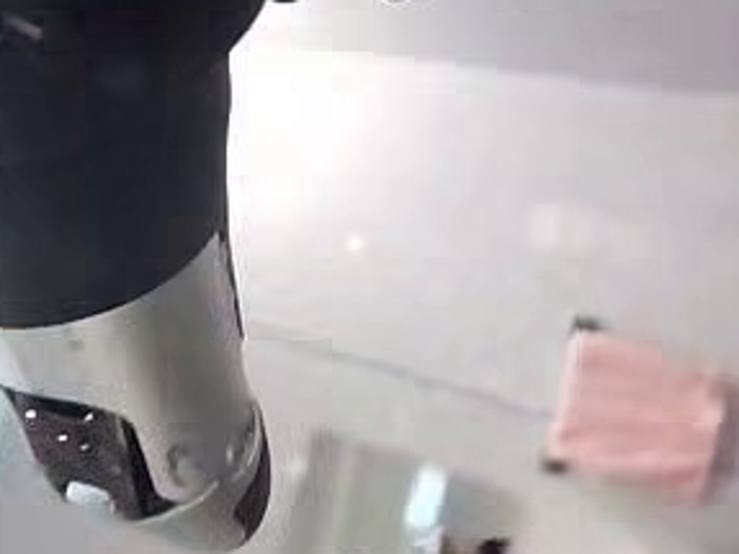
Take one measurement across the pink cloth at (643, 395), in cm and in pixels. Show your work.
True span: about 23.2 cm
Opposite edges: (621, 476), (657, 350)
Span in the image = sqrt((657 - 621)^2 + (476 - 350)^2) = 131 px
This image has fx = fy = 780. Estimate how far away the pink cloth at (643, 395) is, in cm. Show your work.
Distance from the camera = focal length * true span / span in the image = 780 * 23.2 / 131 = 138.1 cm
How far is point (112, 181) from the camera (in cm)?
7.3
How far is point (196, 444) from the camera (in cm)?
11.5
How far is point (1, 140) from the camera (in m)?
0.064
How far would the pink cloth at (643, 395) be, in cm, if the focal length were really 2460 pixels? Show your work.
Distance from the camera = focal length * true span / span in the image = 2460 * 23.2 / 131 = 435.7 cm
